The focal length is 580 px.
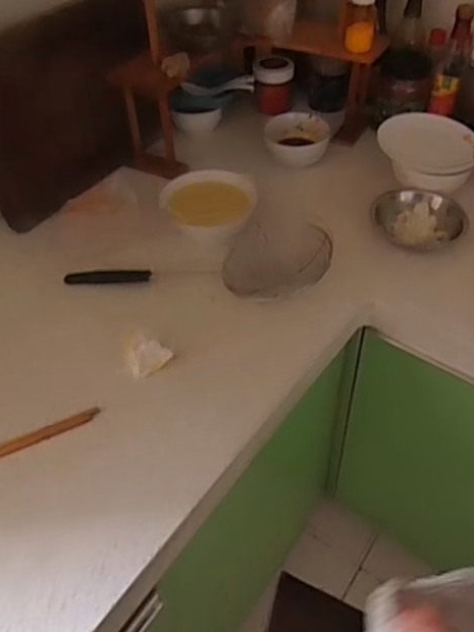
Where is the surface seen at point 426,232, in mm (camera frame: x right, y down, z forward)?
(297, -131, 879)

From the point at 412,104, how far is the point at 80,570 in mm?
907

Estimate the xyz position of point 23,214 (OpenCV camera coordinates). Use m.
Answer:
(-0.328, -0.159, 0.904)

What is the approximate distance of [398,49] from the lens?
3.400ft

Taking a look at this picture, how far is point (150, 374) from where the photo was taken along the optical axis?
2.405 feet

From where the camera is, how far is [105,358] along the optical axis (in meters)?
0.753

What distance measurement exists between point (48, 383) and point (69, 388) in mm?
29

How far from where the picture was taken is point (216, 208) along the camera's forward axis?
0.877m

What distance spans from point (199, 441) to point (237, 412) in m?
0.056

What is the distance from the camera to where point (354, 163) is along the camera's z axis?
3.372 ft

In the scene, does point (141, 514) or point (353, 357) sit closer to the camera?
point (141, 514)

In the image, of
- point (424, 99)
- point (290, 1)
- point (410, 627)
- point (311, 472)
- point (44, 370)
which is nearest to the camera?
point (410, 627)

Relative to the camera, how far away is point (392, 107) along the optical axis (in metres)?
1.034

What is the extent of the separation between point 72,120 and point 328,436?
741 millimetres

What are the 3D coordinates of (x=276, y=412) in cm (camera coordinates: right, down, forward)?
(4.9, 11.6, 70.3)

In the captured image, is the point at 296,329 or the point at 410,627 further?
the point at 296,329

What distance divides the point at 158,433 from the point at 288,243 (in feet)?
1.075

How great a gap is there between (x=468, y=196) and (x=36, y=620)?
0.822 m

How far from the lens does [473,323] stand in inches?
29.77

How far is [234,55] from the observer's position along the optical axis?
3.824ft

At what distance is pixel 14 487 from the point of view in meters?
0.658

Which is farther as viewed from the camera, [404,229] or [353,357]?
[353,357]

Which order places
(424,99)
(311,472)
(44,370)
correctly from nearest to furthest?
(44,370) → (424,99) → (311,472)
